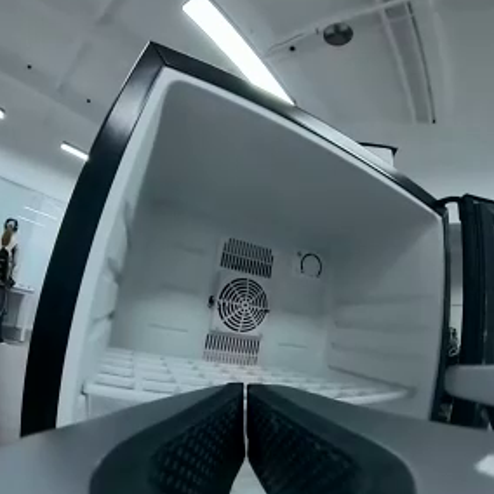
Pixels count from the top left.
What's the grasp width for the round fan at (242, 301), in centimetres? Approx. 7.8 cm
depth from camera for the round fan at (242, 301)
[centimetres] Approx. 39.5 cm
